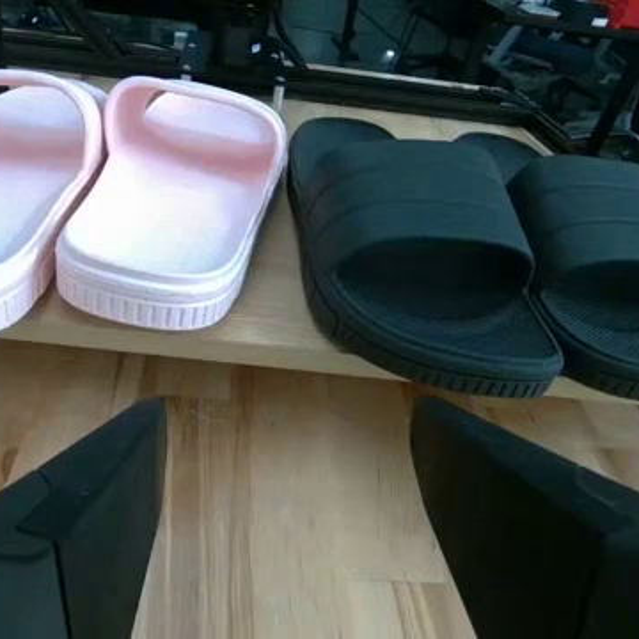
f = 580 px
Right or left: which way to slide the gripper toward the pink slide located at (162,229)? Left
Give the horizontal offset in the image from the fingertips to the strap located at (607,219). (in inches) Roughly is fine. 6 inches to the right
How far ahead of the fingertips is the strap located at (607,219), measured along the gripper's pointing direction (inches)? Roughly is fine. Approx. 6 inches
